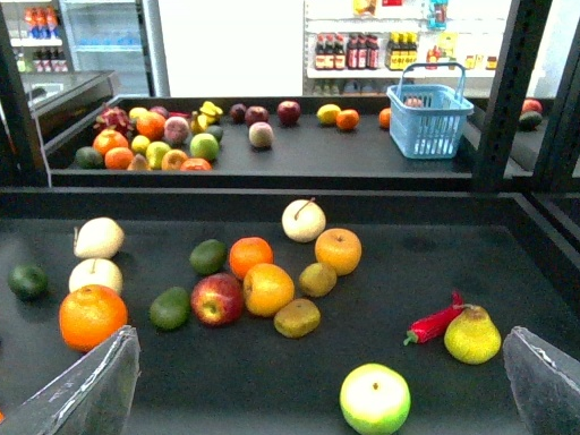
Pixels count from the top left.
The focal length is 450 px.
Input: which one closer to camera, the shelf near <553, 273> or the lemon near <472, 338>?
Output: the lemon
Input: Which has more distance from the camera: the orange near <250, 255> or the red apple near <216, 298>?
Output: the orange
Input: What depth does the camera see the surface at <506, 64> at?
Output: 0.873m
Input: Range to the surface at <30, 180>?
Output: 1.027m
Input: Which is further off, the surface at <104, 148> or the surface at <230, 134>?
Output: the surface at <230, 134>
Input: What is the distance between the shelf near <553, 273> and the surface at <104, 148>, measured point to point?
Output: 1.141m
